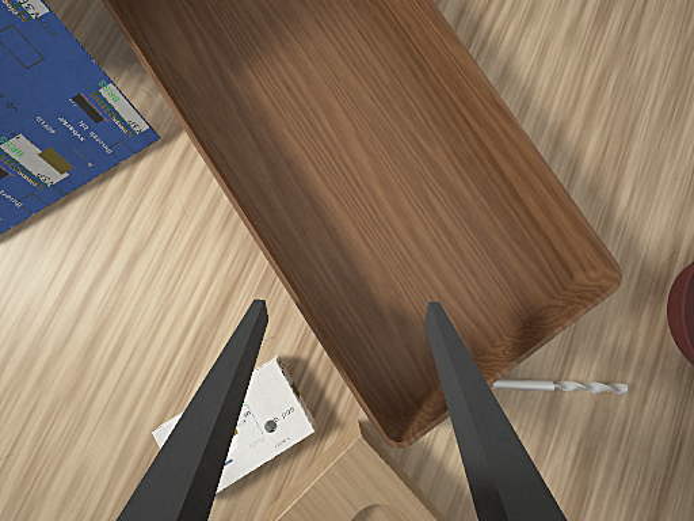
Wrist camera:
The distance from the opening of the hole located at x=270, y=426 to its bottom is 6 millimetres.
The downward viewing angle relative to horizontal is 83 degrees.
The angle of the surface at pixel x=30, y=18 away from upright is 47 degrees.
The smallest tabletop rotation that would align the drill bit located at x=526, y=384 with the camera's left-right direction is 4 degrees.
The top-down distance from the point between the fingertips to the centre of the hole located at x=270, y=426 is 72 millimetres.
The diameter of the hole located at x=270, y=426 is 6 millimetres.
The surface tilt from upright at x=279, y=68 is 90 degrees.
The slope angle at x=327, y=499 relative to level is 0 degrees.
